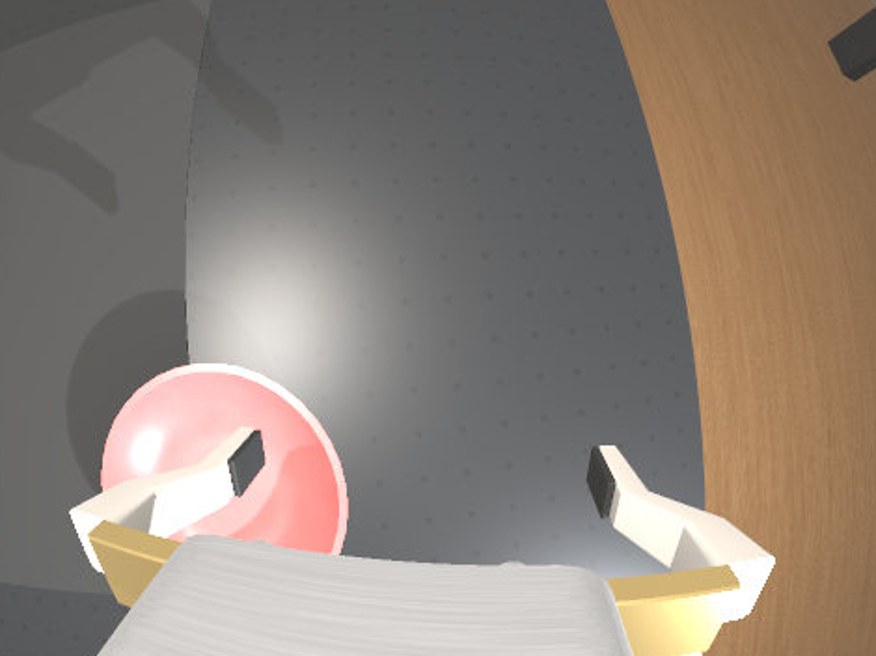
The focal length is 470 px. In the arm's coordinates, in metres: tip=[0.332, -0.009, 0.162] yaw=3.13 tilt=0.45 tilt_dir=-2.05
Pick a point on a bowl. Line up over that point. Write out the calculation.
Bowl: at (205, 418)
Where the gripper would land: (397, 433)
Error right in the picture ≈ -0.078 m
Error up in the picture ≈ 0.000 m
Picture right, in the arm's axes = (cos(yaw), sin(yaw)) = (cos(3.13), sin(3.13)) = (-1.000, 0.012)
Picture up, in the arm's axes = (-sin(yaw), cos(yaw)) = (-0.012, -1.000)
Move = error right · picture right + error up · picture up = -0.078 · (-1.000, 0.012) + 0.000 · (-0.012, -1.000) = (0.078, -0.001) m
Target = tip + move = (0.332, -0.009) + (0.078, -0.001) = (0.410, -0.010) m
Distance to move = √(0.078² + (-0.001)²) = 0.078 m
Lined up to begin with (within 0.02 m)? 0.078 ≥ 0.02, so no
